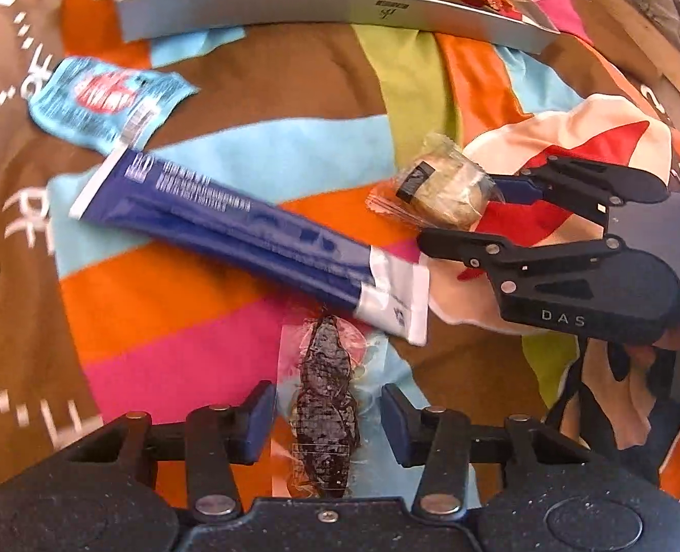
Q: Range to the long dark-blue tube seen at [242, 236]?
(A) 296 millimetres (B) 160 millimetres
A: B
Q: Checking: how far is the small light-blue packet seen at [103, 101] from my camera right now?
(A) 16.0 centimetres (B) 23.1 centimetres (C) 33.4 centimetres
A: A
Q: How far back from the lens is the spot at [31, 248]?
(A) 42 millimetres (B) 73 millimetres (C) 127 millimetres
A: C
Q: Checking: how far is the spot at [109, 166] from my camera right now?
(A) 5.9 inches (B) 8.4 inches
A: A
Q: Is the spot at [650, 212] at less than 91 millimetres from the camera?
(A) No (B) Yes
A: A
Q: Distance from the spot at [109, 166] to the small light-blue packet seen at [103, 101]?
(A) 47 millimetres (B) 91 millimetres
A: A
